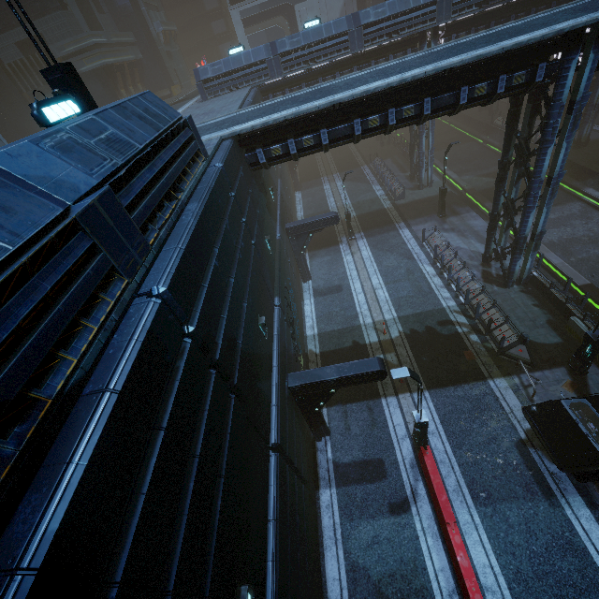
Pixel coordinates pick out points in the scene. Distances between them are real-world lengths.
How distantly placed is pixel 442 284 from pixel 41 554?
68.1ft

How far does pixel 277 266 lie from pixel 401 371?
8124 millimetres

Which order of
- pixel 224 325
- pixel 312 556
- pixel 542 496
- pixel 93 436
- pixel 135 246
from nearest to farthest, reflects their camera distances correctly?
1. pixel 93 436
2. pixel 135 246
3. pixel 224 325
4. pixel 312 556
5. pixel 542 496

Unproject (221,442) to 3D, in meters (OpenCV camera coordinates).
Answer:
(-1.40, 2.55, 5.36)

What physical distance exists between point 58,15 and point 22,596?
3985 centimetres

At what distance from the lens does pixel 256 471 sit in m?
7.15

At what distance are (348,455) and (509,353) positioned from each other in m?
9.25

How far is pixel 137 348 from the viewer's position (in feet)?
12.5

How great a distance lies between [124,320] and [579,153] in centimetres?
3787

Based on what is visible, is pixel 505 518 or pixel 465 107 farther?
pixel 465 107

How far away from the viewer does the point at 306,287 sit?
896 inches

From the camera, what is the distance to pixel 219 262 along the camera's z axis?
7168 millimetres

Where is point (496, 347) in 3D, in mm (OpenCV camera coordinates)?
(10057, 2461, 15289)

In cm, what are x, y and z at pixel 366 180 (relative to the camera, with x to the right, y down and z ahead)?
(760, -1355, 3400)

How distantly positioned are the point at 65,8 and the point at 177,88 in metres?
12.8

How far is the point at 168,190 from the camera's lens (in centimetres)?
666

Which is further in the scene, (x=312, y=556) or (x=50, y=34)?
(x=50, y=34)

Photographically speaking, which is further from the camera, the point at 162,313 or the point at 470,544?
the point at 470,544

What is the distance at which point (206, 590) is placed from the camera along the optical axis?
4.11 meters

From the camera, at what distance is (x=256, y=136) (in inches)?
461

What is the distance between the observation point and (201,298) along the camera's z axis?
591cm

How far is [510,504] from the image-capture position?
35.5 ft

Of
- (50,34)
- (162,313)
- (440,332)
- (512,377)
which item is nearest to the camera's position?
(162,313)
